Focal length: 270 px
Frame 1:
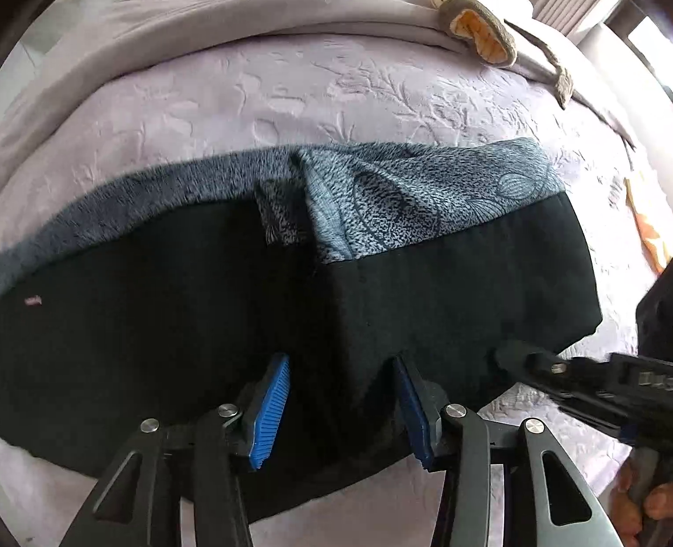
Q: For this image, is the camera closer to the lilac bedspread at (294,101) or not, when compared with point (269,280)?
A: no
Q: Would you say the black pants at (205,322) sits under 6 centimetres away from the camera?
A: no
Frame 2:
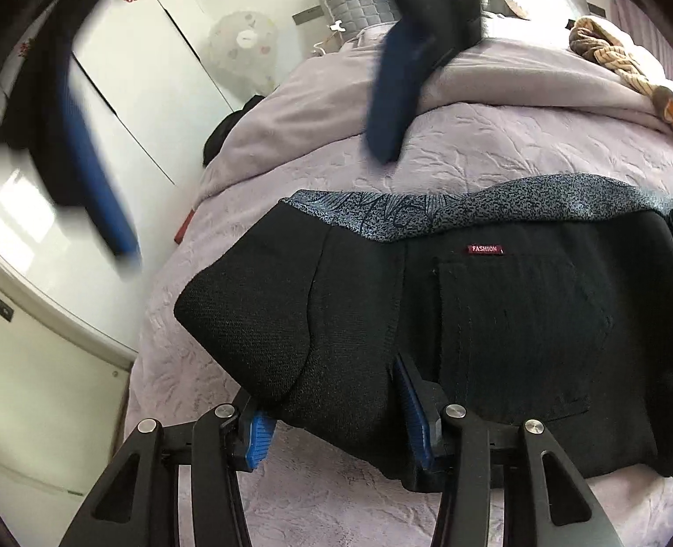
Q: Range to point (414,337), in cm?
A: 12.7 centimetres
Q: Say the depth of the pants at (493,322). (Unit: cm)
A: 11.6 centimetres
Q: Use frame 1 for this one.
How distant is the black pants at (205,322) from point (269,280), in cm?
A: 3.5 centimetres
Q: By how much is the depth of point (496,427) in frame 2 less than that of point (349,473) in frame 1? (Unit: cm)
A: 4.0 centimetres
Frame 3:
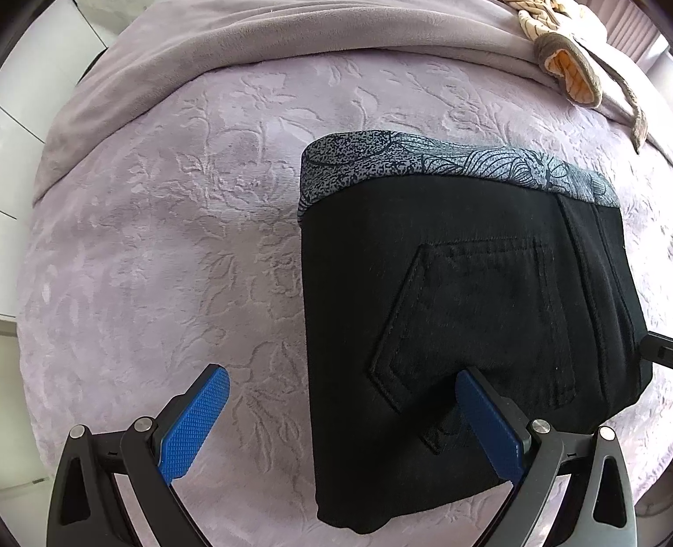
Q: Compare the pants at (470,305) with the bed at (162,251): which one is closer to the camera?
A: the pants
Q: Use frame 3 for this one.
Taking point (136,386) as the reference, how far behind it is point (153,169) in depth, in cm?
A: 2.6 centimetres
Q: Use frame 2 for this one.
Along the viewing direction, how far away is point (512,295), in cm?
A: 12.0 centimetres
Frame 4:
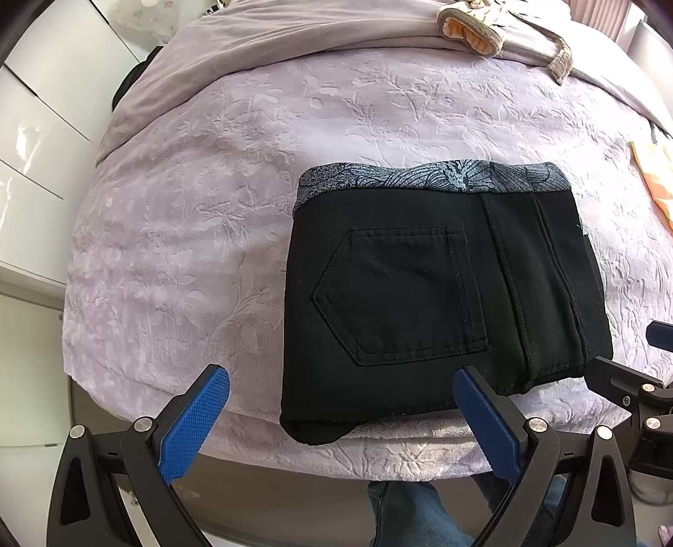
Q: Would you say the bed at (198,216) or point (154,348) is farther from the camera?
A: the bed at (198,216)
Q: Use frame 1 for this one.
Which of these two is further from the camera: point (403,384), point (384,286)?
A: point (384,286)
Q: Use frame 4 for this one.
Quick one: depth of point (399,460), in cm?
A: 15.6 centimetres
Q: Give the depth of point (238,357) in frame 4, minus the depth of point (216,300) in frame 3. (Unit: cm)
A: 5.3 centimetres
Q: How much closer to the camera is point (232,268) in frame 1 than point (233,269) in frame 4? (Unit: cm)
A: 11.3 centimetres
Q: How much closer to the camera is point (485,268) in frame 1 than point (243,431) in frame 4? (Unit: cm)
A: 4.9 centimetres
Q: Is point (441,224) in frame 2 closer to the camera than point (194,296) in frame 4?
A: yes
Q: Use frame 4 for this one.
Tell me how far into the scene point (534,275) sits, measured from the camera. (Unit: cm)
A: 13.9 centimetres
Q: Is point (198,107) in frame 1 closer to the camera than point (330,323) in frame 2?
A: no
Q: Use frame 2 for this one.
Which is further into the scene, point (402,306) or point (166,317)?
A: point (166,317)
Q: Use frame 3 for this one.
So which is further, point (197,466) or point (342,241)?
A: point (197,466)
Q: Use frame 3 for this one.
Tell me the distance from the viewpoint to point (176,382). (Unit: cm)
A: 13.9 centimetres
